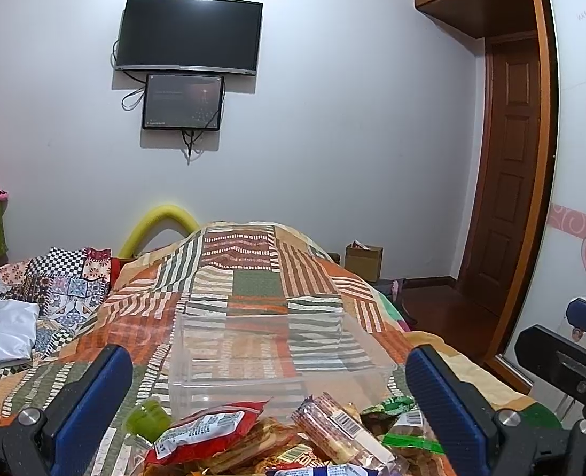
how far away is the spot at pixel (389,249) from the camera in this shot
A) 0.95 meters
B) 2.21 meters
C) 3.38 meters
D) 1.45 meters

B)

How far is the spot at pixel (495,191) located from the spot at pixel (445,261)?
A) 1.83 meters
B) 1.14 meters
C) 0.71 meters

C)

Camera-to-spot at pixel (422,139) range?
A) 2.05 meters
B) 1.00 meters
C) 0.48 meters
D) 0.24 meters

A)

